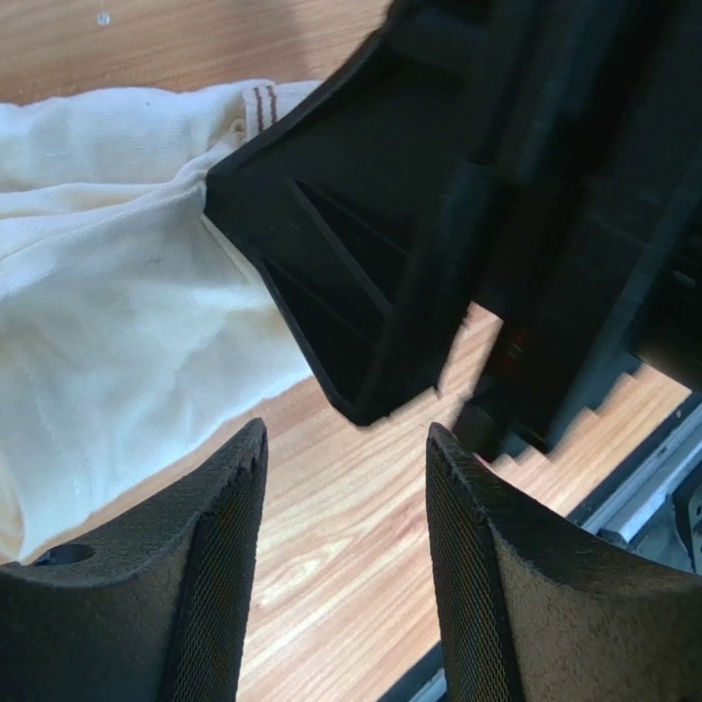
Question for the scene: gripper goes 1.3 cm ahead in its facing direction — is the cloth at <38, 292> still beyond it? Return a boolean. True
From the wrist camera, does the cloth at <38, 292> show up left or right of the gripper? Left.
